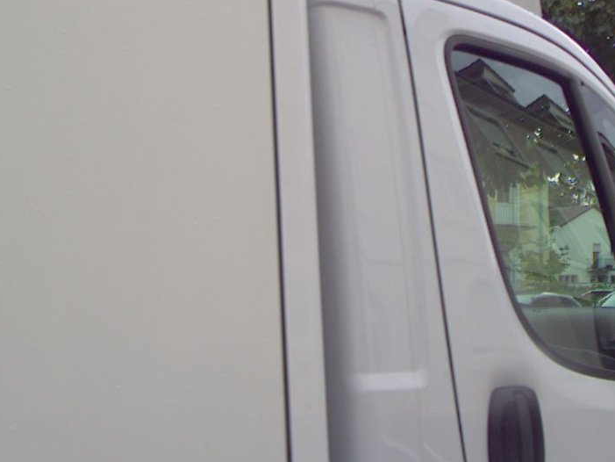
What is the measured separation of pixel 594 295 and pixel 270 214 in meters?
1.01

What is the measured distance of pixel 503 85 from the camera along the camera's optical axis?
1781mm

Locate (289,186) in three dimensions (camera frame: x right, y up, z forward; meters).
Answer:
(-0.03, 0.07, 1.42)

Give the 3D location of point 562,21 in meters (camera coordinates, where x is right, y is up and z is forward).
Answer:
(0.58, 0.46, 1.99)

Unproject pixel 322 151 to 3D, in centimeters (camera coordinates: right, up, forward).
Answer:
(2, 13, 146)

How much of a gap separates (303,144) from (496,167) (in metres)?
0.40

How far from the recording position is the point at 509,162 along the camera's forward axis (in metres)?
1.62

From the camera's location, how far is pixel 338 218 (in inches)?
55.5

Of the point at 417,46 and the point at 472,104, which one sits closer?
the point at 417,46

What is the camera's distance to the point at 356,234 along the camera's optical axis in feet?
5.17

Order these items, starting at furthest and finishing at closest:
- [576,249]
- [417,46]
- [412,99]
1. [576,249]
2. [412,99]
3. [417,46]

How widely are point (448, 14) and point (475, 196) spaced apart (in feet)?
1.20

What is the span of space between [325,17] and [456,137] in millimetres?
413

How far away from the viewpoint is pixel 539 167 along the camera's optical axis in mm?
1699

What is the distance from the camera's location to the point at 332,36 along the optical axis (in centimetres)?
143

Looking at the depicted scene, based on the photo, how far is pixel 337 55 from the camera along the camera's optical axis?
1.42 m

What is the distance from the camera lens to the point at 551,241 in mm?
1670

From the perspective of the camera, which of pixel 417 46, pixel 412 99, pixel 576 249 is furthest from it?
pixel 576 249

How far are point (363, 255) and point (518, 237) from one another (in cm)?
42

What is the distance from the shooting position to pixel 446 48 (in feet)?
5.50

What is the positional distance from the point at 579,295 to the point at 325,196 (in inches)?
36.5

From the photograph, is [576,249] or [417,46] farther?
[576,249]
